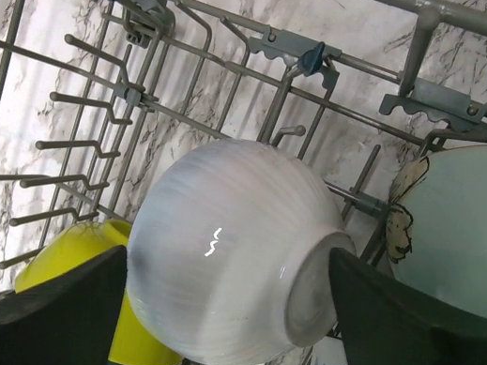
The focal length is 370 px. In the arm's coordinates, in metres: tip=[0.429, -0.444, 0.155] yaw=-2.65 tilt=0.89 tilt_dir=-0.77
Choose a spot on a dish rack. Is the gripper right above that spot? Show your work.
Dish rack: at (144, 12)
Where the gripper would land: (227, 255)
Error right in the image ≈ -0.075 m
Error up in the image ≈ 0.133 m
Image right, in the arm's axes = (cos(yaw), sin(yaw)) = (cos(-2.65), sin(-2.65)) = (-0.882, -0.472)
Image up, in the arm's axes = (-sin(yaw), cos(yaw)) = (0.472, -0.882)
Move = error right * image right + error up * image up = -0.075 * (-0.882, -0.472) + 0.133 * (0.472, -0.882) = (0.129, -0.082) m
Target = tip + move = (0.429, -0.444) + (0.129, -0.082) = (0.558, -0.526) m
Length of the move = sqrt(0.129^2 + (-0.082)^2) = 0.153 m
Lined up (within 0.02 m)? 0.153 >= 0.02, so no
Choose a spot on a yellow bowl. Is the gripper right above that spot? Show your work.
Yellow bowl: at (135, 349)
Where the gripper would land: (227, 255)
Error right in the image ≈ -0.059 m
Error up in the image ≈ -0.055 m
Image right, in the arm's axes = (cos(yaw), sin(yaw)) = (cos(-2.65), sin(-2.65)) = (-0.882, -0.472)
Image up, in the arm's axes = (-sin(yaw), cos(yaw)) = (0.472, -0.882)
Move = error right * image right + error up * image up = -0.059 * (-0.882, -0.472) + (-0.055) * (0.472, -0.882) = (0.026, 0.076) m
Target = tip + move = (0.429, -0.444) + (0.026, 0.076) = (0.455, -0.368) m
Length of the move = sqrt(0.026^2 + 0.076^2) = 0.080 m
Lined up (within 0.02 m)? 0.080 >= 0.02, so no
